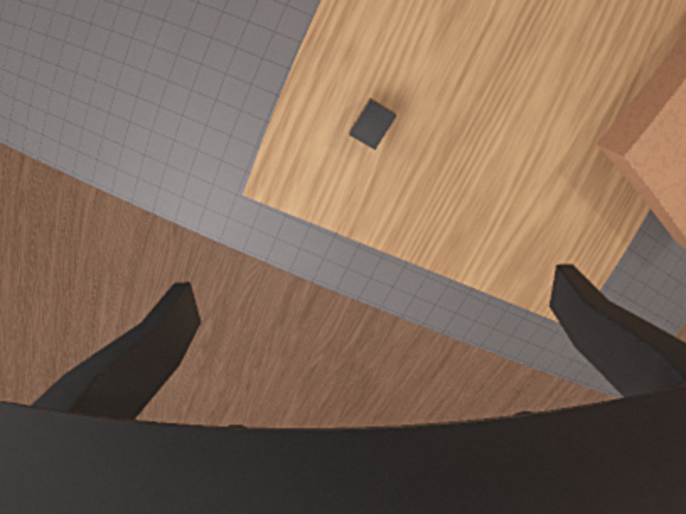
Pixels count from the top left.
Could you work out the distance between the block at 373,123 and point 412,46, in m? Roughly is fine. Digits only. 0.07
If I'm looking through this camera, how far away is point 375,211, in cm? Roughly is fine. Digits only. 37
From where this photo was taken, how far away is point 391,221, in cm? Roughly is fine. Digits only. 37
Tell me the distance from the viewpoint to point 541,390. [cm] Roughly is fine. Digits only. 132
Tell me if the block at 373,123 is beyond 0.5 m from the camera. no
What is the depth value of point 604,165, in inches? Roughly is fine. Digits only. 14
